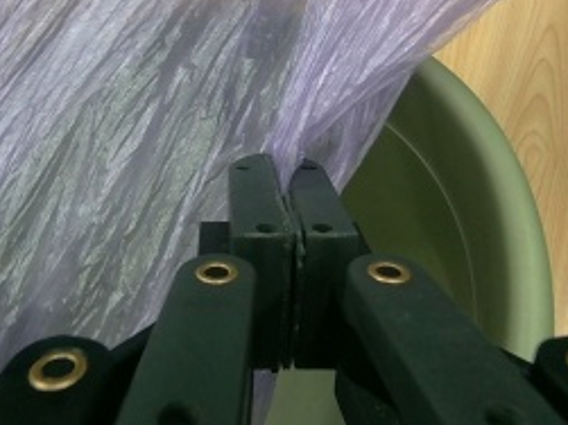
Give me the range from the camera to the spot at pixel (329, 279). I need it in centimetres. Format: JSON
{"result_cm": 8.4}
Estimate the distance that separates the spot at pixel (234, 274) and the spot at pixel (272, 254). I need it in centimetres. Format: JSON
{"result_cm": 1.1}
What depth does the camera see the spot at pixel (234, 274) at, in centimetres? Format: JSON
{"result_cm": 7.3}
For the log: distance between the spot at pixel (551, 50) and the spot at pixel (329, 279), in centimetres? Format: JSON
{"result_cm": 40.4}
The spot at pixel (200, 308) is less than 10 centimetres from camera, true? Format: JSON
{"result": true}
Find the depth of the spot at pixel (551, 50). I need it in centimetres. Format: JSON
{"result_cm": 40.4}
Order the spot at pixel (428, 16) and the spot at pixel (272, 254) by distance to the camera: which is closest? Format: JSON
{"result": "spot at pixel (272, 254)"}
